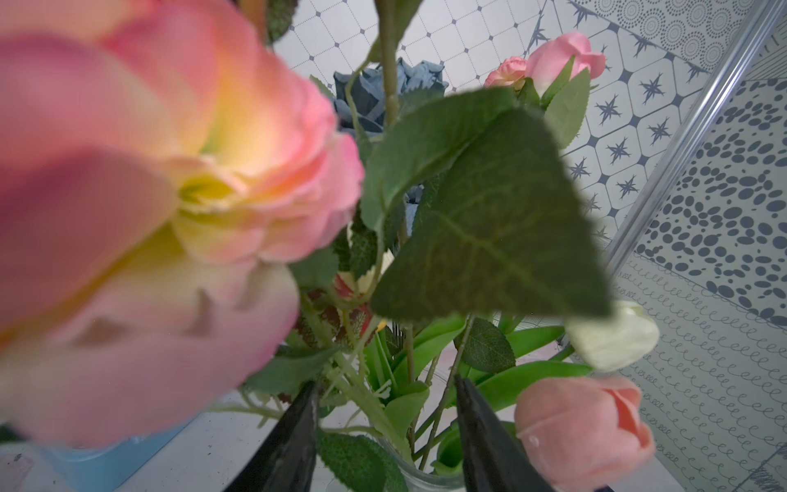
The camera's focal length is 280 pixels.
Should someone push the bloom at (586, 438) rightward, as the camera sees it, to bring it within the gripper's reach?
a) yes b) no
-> b
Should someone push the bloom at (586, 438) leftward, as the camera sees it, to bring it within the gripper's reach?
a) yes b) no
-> a
